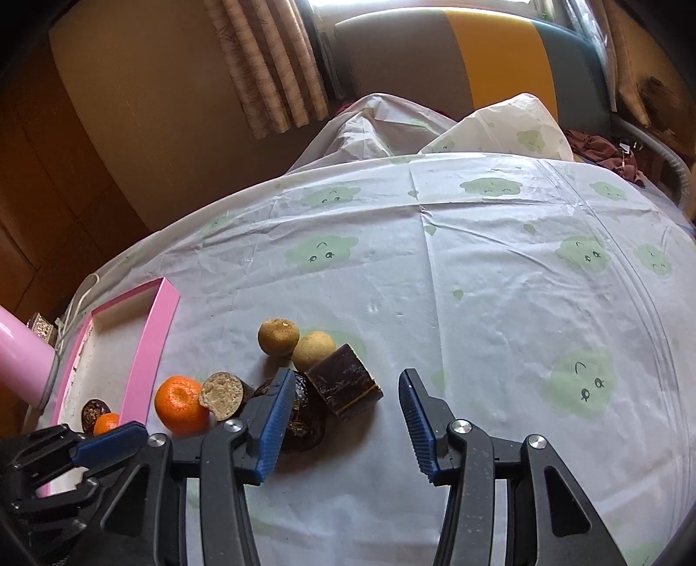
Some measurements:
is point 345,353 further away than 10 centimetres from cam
yes

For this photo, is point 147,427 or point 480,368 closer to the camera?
point 480,368

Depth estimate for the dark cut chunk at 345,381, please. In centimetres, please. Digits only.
12.0

